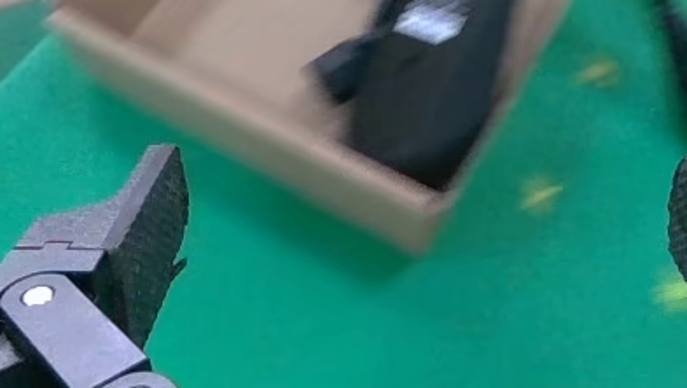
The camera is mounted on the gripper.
How far away does the spot at (37, 320) sit from the point where this was shot, in cm? Leave out the unit.
10.3
How far is the spot at (282, 35) from where the picture was taken, in cm? Leave out the unit.
36.4
What is the Euclidean distance between the spot at (37, 320) and the spot at (593, 303), in cm? Leave out the unit.
25.5
Distance of the spot at (541, 53) from the lens, in cm? Leave out the unit.
35.8
How far away does the spot at (593, 303) sit from the point where this was shot, in cm? Leave out the unit.
31.2
What's the distance from my viewpoint to the spot at (102, 287), in cm? Leave out the unit.
11.8
